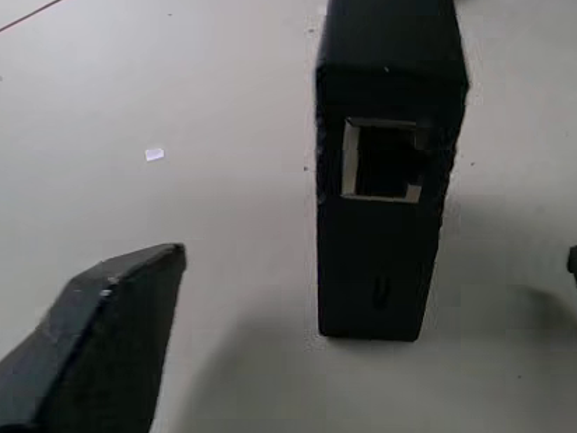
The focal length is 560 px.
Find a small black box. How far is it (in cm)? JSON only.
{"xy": [392, 84], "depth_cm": 7.0}
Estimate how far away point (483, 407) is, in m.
0.094
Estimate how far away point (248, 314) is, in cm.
10.8
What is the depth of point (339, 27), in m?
0.076
